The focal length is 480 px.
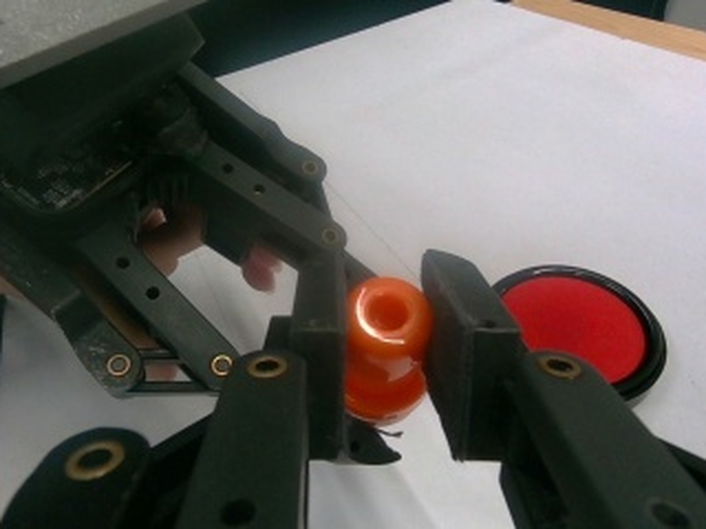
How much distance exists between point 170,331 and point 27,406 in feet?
0.502

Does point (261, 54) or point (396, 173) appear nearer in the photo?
point (396, 173)

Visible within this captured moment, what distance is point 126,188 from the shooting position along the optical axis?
11.5 cm

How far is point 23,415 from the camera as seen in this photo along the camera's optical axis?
0.680 feet

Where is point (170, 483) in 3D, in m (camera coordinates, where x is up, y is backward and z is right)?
(-0.029, -0.063, -0.024)

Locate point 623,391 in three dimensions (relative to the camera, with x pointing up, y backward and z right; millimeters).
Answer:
(-44, -167, 93)

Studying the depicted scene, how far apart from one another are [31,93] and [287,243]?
67mm

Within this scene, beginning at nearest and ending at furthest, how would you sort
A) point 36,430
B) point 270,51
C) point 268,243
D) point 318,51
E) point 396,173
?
point 268,243 → point 36,430 → point 396,173 → point 318,51 → point 270,51

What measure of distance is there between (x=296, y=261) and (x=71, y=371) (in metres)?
0.154

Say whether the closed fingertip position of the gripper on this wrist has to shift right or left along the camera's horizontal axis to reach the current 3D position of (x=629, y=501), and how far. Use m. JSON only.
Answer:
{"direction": "right", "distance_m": 0.021}

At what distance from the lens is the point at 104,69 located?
9.4 cm

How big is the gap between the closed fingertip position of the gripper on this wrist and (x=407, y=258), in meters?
0.138

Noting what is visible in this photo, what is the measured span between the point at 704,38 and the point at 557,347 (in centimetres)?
40.7

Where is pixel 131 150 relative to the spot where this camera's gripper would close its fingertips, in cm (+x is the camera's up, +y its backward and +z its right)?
(3.6, -0.2, -6.0)

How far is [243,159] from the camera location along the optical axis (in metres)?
0.138

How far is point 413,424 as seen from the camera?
18.2 centimetres

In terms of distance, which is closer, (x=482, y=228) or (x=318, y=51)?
(x=482, y=228)

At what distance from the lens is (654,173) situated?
272 millimetres

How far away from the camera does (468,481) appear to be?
16.4cm

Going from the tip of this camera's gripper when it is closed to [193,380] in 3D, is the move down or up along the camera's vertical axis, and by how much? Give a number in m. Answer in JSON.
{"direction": "down", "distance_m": 0.020}

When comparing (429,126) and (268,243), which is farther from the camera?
(429,126)

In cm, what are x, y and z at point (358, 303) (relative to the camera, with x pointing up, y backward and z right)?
(-0.8, -9.5, 0.1)

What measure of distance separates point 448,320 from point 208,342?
0.059 meters

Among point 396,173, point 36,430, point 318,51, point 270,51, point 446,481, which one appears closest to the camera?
point 446,481

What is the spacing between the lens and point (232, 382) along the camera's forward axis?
6.6 cm

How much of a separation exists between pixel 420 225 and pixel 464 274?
0.174 m

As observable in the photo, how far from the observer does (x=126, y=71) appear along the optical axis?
96mm
